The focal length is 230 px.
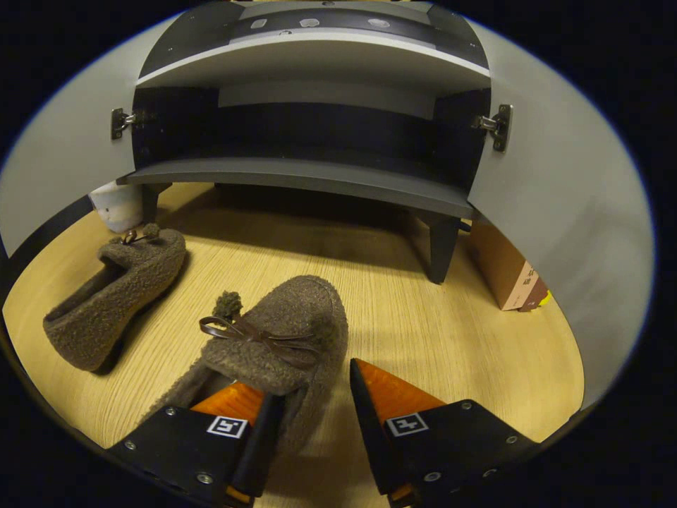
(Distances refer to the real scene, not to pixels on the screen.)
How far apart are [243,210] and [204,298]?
223 millimetres

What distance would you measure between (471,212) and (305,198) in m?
0.324

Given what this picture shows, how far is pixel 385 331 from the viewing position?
8.13 inches

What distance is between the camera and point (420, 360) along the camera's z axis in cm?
18.0

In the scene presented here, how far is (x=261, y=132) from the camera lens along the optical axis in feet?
1.384

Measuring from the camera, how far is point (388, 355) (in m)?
0.183

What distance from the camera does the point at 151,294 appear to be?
0.165 m

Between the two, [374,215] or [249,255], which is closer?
[249,255]

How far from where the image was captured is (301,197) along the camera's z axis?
17.46 inches

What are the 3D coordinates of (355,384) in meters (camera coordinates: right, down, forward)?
(0.012, 0.085, 0.110)

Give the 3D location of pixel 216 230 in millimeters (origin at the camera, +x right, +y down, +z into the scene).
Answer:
(-189, -43, 315)

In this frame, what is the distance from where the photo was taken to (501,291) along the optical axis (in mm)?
241

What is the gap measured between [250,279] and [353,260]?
0.132 metres

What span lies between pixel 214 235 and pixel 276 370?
28.0 centimetres

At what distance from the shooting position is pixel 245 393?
8.6 cm

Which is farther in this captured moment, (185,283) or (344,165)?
(344,165)

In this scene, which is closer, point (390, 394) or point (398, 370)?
point (390, 394)
